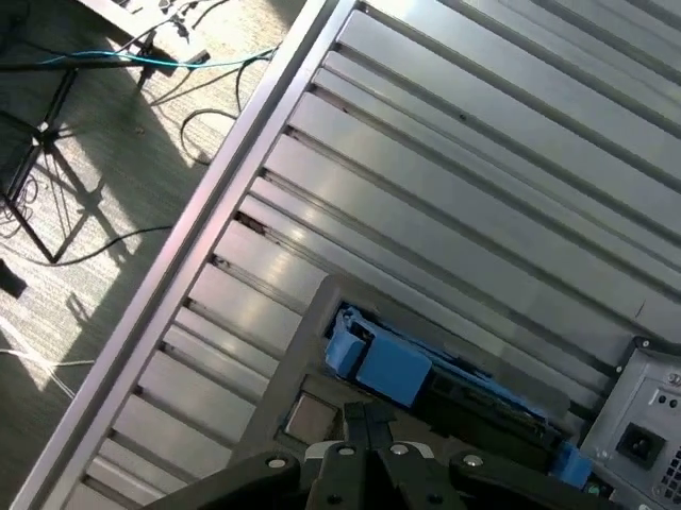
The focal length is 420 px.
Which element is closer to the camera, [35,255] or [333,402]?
[333,402]

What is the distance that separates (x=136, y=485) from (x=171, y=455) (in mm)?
36

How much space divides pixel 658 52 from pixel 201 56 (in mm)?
1138

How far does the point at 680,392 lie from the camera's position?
287 millimetres

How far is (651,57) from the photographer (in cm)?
34.7

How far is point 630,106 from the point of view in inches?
13.59

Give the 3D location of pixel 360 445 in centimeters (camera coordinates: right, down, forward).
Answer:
(0.6, 5.2, 11.7)

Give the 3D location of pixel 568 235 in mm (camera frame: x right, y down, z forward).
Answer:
(187, -20, 341)

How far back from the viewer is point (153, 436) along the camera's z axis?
0.33 meters

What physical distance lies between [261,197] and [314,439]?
0.626 ft

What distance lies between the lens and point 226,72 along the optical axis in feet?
3.93

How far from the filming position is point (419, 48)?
34.5 centimetres

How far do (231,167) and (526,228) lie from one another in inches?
9.57

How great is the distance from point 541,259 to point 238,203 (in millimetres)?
248

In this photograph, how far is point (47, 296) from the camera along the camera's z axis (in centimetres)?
116.8

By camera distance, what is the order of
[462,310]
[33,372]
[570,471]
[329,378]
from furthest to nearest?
[33,372]
[462,310]
[329,378]
[570,471]

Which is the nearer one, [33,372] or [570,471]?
[570,471]

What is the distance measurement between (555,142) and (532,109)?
3.3 cm

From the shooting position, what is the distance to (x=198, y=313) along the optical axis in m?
0.34

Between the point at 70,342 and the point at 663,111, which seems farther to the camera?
the point at 70,342

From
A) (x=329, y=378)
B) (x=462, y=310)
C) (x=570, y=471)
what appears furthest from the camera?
(x=462, y=310)

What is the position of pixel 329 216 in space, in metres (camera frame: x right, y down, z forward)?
(-0.007, -0.035, 0.340)

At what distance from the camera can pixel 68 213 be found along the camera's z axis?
1.17 metres
